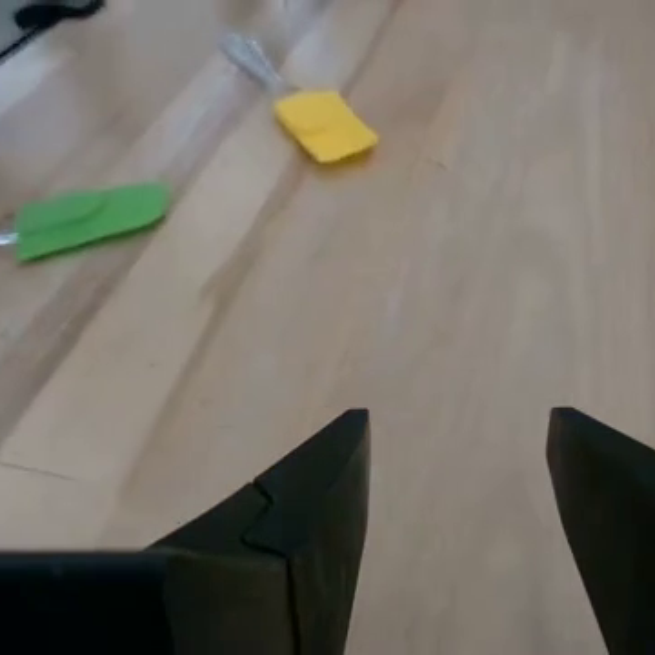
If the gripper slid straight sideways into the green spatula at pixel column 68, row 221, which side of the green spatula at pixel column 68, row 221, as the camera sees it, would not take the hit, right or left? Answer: Left
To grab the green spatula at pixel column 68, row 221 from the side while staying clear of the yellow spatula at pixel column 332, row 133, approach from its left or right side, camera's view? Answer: Left
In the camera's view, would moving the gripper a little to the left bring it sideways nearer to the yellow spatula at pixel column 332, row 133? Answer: Yes
